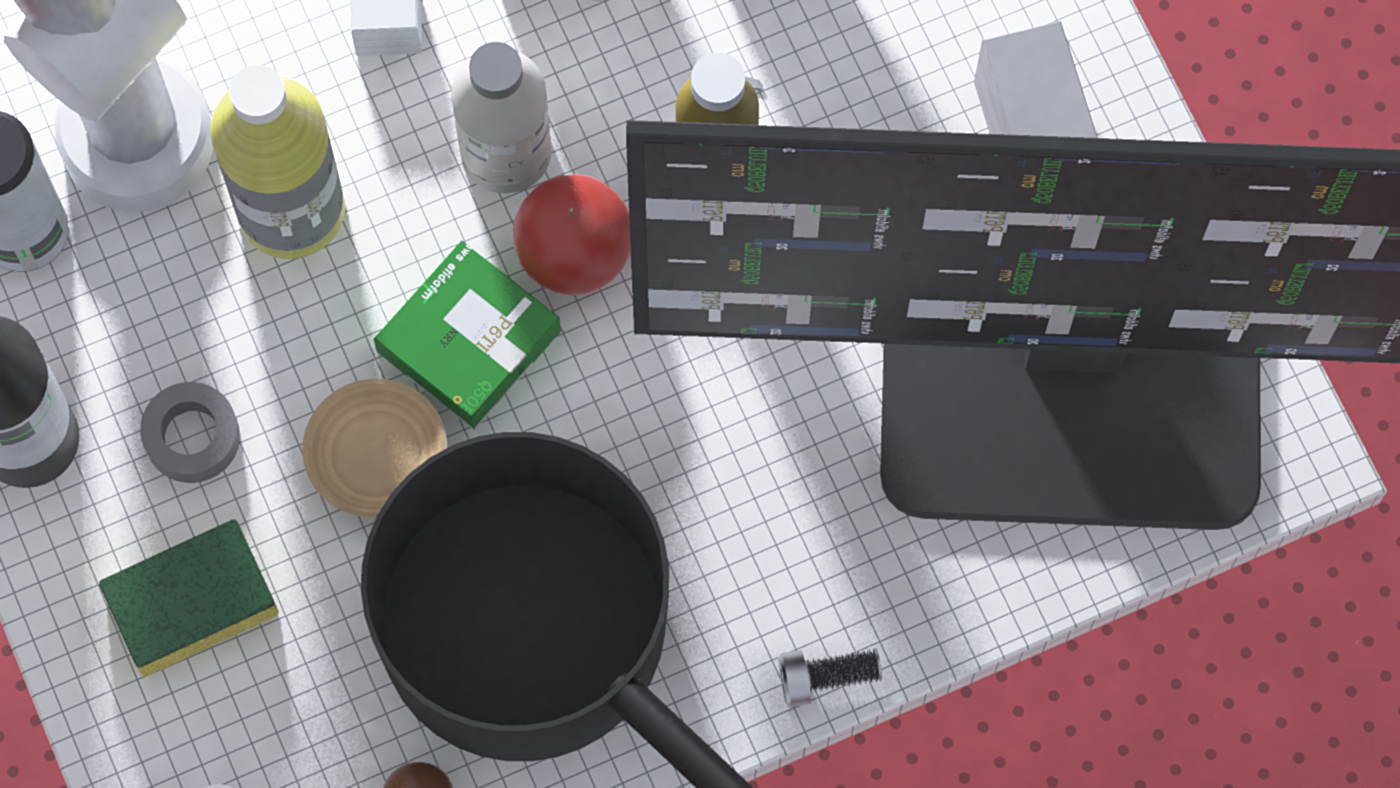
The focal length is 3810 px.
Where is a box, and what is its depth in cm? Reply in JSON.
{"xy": [467, 334], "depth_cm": 220.8}
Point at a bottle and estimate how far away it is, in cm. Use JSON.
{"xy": [278, 163], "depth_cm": 211.7}
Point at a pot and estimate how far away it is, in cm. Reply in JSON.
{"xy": [526, 603], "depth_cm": 218.5}
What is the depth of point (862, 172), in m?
1.892
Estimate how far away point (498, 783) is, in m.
2.159
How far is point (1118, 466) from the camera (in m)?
2.205
